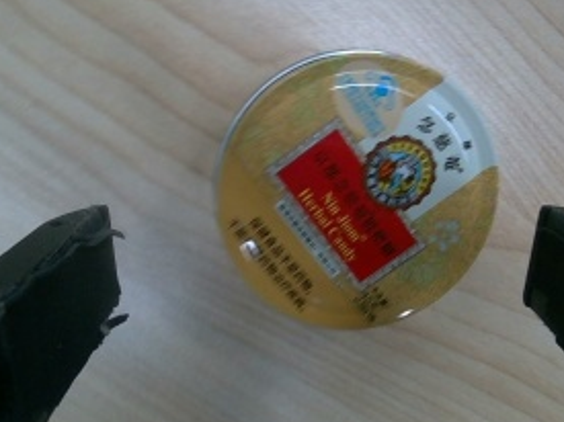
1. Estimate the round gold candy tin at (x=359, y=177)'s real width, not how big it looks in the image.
Around 6.8 cm
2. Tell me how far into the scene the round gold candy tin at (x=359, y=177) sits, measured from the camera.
Around 10.5 cm
